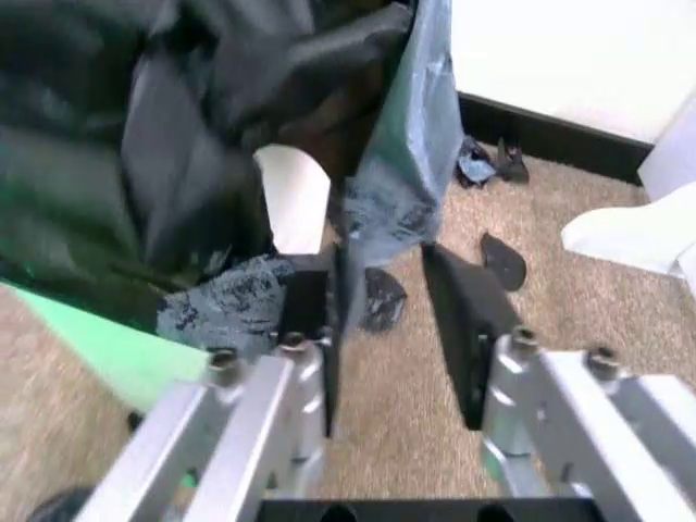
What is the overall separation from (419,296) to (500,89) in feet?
0.900

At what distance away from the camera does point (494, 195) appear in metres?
0.492

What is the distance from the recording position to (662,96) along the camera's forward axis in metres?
0.470

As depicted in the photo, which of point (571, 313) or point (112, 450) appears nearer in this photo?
point (112, 450)

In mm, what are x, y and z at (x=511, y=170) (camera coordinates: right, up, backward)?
(242, 102, -509)

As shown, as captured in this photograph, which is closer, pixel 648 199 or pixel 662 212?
pixel 662 212

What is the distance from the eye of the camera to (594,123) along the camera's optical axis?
510 mm

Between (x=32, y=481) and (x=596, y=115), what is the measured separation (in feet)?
2.305

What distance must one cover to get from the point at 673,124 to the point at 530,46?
224 mm

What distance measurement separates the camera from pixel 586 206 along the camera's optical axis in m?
0.513

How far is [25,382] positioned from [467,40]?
55.5cm

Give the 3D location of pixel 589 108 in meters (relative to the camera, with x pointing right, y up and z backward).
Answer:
(0.349, 0.166, -0.497)

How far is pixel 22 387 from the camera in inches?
11.72

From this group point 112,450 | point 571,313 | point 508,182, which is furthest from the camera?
point 508,182

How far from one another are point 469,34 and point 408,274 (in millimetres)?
258

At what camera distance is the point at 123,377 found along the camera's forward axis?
0.231 meters

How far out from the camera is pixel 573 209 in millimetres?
505

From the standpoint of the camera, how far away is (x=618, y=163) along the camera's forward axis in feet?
1.756

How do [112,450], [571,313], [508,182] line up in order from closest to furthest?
[112,450] → [571,313] → [508,182]

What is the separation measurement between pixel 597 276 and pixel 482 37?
0.276 meters

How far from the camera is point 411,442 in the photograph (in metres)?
0.323

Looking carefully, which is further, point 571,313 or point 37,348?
point 571,313

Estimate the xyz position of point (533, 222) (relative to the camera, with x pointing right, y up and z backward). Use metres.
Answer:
(0.257, 0.042, -0.479)
